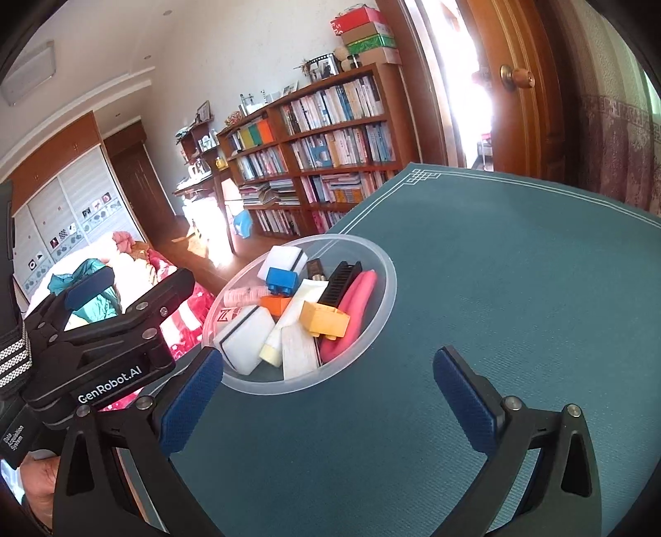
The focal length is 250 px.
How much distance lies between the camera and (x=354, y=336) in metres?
0.207

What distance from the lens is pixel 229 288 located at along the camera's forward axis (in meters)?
0.322

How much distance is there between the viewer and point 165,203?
419.8 centimetres

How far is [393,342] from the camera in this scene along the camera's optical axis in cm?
21.9

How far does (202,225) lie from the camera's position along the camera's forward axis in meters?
2.851

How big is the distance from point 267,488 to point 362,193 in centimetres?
145.3

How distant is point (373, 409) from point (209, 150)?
2722mm

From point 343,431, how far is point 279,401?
0.218 ft

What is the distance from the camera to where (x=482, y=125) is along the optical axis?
2126mm

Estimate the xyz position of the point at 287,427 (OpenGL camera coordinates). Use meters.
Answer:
(-0.032, -0.126, -0.182)

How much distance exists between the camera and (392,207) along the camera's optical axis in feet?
1.363

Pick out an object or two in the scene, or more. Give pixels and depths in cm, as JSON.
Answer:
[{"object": "yellow brick", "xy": [324, 318], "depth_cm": 20.4}, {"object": "teal table cloth", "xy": [517, 269], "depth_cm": 22.4}, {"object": "black comb", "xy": [341, 281], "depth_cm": 27.7}, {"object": "bowl", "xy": [388, 281], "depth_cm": 23.2}]

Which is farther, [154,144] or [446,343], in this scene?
[154,144]

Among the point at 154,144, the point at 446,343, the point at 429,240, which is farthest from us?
the point at 154,144

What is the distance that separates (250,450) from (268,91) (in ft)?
6.556

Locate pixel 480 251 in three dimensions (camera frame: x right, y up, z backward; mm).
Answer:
(186, 29, -266)

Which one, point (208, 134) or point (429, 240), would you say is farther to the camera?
point (208, 134)

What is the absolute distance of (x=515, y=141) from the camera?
0.438m
